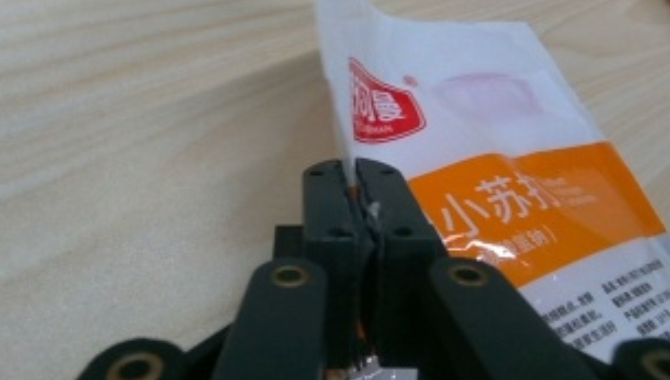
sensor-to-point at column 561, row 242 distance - 122 mm.
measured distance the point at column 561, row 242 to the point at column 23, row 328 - 122 mm.
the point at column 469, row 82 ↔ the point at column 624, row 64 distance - 107 mm.
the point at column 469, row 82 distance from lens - 166 mm.
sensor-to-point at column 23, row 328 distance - 90 mm.
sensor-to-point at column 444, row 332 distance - 66 mm.
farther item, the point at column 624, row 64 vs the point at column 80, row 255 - The point at column 624, row 64.
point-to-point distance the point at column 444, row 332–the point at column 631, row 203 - 124 mm.
